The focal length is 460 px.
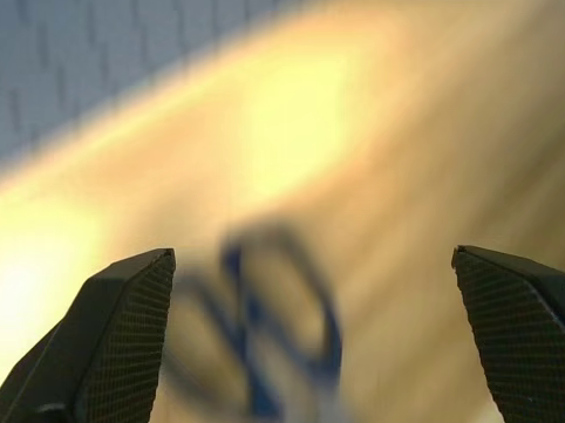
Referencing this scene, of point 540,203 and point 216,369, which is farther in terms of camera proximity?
point 540,203

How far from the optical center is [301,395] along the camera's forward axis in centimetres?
18.7

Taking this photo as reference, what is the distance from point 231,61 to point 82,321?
0.761 ft

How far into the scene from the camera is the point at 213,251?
0.708ft

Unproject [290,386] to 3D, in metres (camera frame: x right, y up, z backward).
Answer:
(0.003, -0.072, -0.189)

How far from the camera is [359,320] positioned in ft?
0.666

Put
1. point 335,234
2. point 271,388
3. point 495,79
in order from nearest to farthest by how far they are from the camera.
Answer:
point 271,388
point 335,234
point 495,79

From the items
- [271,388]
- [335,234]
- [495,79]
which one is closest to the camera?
[271,388]

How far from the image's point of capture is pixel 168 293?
103 millimetres

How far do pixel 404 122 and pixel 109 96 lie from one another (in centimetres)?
16.2

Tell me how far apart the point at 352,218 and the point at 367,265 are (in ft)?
0.083

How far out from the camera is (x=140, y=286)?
83 millimetres

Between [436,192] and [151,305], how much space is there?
0.612 feet

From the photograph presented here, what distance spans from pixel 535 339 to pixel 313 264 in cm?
14.3

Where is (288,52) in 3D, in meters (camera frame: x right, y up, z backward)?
(0.004, 0.097, -0.284)

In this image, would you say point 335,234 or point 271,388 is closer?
point 271,388

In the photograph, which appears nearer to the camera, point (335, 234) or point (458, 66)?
point (335, 234)

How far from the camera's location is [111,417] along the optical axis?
0.067 m

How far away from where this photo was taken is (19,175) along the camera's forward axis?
230 mm

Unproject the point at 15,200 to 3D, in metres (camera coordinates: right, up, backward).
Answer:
(-0.130, 0.005, -0.224)

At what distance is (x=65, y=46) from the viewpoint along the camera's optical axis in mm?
206

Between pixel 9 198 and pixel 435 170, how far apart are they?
21.8cm

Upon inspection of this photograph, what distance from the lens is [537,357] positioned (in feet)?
0.245
